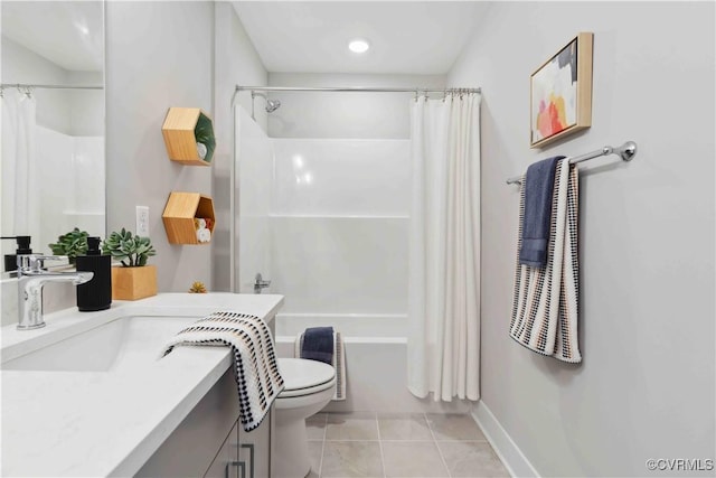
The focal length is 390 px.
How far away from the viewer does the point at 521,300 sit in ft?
5.06

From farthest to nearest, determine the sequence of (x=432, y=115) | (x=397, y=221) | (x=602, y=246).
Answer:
(x=397, y=221) → (x=432, y=115) → (x=602, y=246)

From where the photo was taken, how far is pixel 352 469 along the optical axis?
1.84 meters

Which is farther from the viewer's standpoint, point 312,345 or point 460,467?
point 312,345

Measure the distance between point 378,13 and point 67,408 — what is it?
8.14ft

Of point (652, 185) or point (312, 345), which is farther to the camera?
point (312, 345)

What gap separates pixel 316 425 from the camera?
7.39 ft

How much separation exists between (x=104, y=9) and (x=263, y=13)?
1.26m

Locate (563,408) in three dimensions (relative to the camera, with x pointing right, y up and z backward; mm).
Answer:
(759, -625, -1436)

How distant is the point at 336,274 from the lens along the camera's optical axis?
335 cm

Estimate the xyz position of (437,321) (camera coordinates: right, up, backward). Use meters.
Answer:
(0.46, -0.48, -2.25)

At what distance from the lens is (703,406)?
2.86ft

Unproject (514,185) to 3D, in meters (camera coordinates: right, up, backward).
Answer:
(0.75, 0.26, -1.85)

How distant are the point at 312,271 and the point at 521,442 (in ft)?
6.71

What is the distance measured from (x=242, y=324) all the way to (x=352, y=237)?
2.51 metres

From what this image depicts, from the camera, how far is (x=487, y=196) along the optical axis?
2.21 m

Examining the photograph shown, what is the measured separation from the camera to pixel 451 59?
9.74 ft

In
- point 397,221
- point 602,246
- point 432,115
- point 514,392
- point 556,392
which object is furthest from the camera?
point 397,221

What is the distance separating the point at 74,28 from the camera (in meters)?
1.12

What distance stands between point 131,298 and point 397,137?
2.61 m

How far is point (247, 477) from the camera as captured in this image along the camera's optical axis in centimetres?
98

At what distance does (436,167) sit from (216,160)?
129 centimetres

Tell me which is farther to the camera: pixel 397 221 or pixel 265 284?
pixel 397 221
